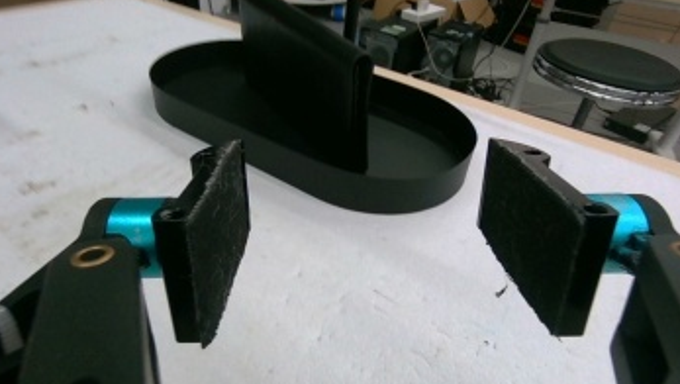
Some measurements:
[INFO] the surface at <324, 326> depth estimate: 211 millimeters
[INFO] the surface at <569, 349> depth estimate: 214 millimeters
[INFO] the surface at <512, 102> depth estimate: 1769 millimeters
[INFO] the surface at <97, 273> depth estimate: 65 millimeters
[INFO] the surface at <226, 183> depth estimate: 94 millimeters
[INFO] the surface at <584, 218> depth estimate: 75 millimeters
